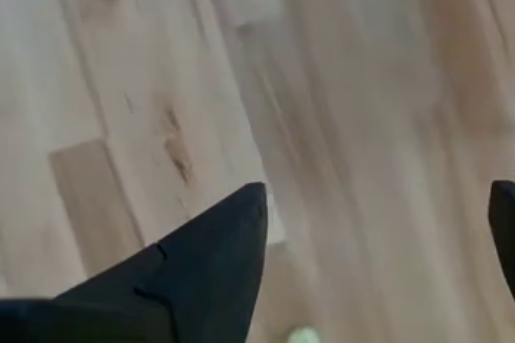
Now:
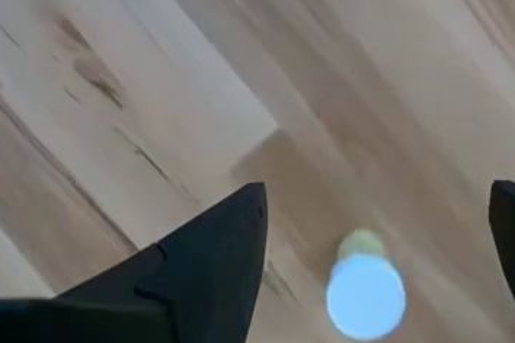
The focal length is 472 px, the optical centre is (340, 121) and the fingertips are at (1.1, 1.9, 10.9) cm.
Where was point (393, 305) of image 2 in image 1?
out of view
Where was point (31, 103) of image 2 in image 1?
[125, 156]
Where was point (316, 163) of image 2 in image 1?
[299, 271]
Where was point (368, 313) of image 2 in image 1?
out of view
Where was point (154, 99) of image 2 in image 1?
[211, 188]
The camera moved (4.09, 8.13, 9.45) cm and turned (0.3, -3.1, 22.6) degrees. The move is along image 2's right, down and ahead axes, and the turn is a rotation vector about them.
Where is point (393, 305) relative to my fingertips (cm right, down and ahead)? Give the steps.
Same point in image 1: out of view, so can't triangulate
Depth ≈ 15.5 cm
Right of the camera = (x - centre x) * depth / focal length = (393 - 340) * 15.5 / 472 = 1.7 cm
Down from the camera = (y - centre y) * depth / focal length = (305 - 121) * 15.5 / 472 = 6.0 cm
Offset = (right, down, depth) - fingertips = (1.7, 6.0, 15.5) - (1.1, 1.9, 10.9) = (0.6, 4.1, 4.6) cm
Is that point where the fingertips would close? no
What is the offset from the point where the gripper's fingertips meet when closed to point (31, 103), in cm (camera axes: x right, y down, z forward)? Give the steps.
Same point in image 1: (125, 156)
Lens distortion: small
Corrected for the turn = (125, 156) rotated by (-0.3, 3.1, -22.6) degrees = (184, 231)
Disparity in x = 184 - 31 = 153 px
Pixels from centre = 184 - 340 = -156 px
Depth = (focal length * move right - pixels from centre * move ahead) / disparity = (472 * 4.09 - (-156) * 9.45) / 153 = (1930.48 - (-1474.2)) / 153 = 3404.68 / 153 = 22.3 cm
Right of the camera ≈ -14.8 cm
Down from the camera ≈ -0.8 cm
Offset = (right, down, depth) - fingertips = (-14.8, -0.8, 22.3) - (1.1, 1.9, 10.9) = (-15.9, -2.7, 11.4) cm
Is that point where the fingertips would close? no
